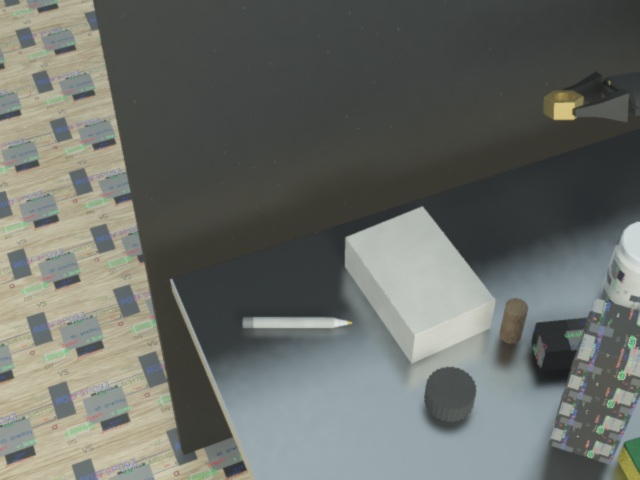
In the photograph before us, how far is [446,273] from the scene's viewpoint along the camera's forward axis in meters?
1.353

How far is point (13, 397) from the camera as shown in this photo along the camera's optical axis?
2067mm

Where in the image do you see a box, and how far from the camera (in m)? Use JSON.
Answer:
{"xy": [601, 384], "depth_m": 1.145}

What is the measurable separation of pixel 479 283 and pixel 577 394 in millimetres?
220

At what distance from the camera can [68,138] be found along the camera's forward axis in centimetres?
251.3

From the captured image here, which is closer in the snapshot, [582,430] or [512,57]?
[582,430]

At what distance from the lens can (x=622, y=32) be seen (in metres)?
1.606

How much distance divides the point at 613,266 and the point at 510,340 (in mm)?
158

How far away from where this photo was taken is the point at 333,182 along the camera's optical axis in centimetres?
159.1

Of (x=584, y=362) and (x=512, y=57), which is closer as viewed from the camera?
(x=584, y=362)

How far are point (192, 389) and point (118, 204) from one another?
67.4 centimetres

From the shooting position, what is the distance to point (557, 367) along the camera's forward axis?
4.363 ft

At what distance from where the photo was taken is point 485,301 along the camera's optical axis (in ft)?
4.348

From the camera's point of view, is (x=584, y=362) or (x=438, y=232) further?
(x=438, y=232)

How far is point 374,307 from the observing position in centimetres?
138.8

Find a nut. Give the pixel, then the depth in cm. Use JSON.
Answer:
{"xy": [561, 104], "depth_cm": 122.8}

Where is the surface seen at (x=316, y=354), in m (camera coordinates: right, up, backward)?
(-0.004, -0.142, -1.348)

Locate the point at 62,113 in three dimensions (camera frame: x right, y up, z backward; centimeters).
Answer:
(-60.9, 29.9, -256.7)

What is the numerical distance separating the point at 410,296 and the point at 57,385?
996 millimetres
